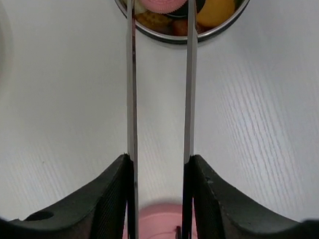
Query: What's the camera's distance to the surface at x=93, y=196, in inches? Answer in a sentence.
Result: Relative to the camera, the surface at x=93, y=196 sits at a depth of 3 inches.
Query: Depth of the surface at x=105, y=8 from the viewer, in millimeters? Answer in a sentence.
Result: The camera is separated from the surface at x=105, y=8 by 285 millimeters.
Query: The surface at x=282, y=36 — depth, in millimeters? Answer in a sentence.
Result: The z-distance from the camera to the surface at x=282, y=36 is 272 millimeters.
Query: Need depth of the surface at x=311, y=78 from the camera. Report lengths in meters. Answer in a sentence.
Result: The surface at x=311, y=78 appears at a camera distance of 0.27 meters.
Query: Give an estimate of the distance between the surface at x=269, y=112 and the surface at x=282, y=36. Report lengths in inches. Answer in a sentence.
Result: Between the surface at x=269, y=112 and the surface at x=282, y=36, the distance is 3 inches.
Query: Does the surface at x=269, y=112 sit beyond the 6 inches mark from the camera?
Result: Yes.
